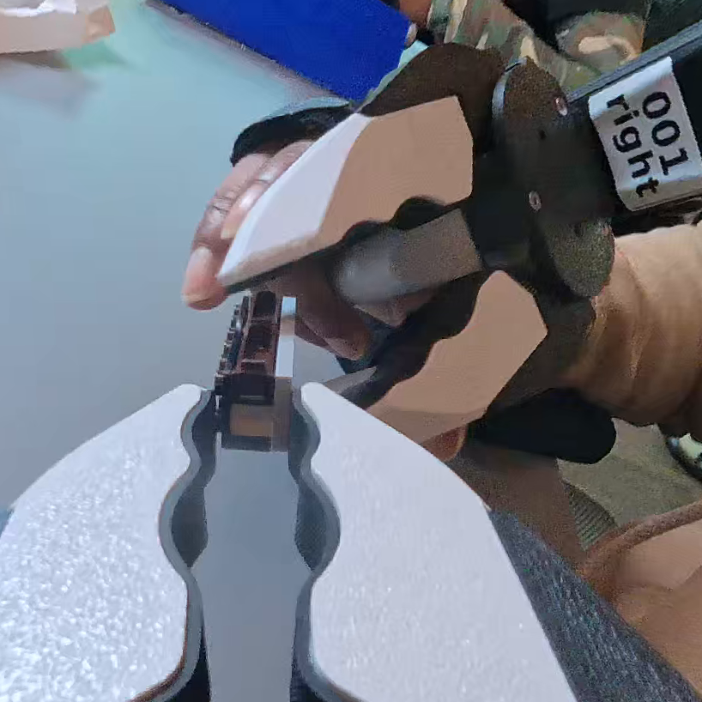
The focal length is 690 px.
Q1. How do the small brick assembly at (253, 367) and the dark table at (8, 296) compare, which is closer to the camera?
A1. Going with the small brick assembly.

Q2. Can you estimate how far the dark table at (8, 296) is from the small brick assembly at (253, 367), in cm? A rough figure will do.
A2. ~19 centimetres

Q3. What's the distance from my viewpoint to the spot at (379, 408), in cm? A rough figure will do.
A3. Approximately 16 centimetres.

